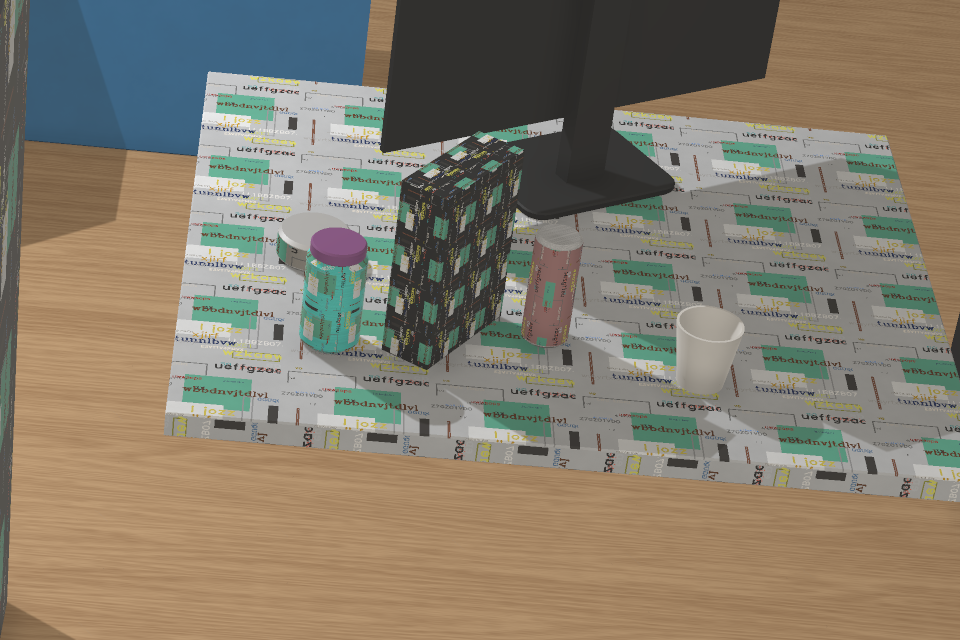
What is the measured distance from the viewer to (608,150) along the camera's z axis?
139.57 inches

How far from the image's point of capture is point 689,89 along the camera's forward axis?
3.531m

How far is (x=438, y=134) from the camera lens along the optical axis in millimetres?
3344

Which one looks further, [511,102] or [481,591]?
[481,591]

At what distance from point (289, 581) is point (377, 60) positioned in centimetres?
170.4

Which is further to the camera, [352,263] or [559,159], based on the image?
[559,159]

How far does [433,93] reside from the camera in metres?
3.306

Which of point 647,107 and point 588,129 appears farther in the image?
point 647,107

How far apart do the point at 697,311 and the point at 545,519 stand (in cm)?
132.2

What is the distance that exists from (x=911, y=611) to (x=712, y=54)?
3.826 ft

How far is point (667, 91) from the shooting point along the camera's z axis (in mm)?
3512

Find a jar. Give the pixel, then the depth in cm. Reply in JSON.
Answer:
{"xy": [334, 290], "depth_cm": 304.9}

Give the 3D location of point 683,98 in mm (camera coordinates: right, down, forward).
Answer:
(405, -440, 5660)

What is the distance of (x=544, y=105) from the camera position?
3.412 meters

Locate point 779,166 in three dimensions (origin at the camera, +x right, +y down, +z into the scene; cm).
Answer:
(37.7, -19.3, 358.4)

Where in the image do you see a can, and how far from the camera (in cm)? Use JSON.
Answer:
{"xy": [552, 285], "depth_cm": 311.2}

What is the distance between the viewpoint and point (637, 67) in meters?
3.463

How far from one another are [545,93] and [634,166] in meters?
0.181

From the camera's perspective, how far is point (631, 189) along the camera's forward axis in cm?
346.8
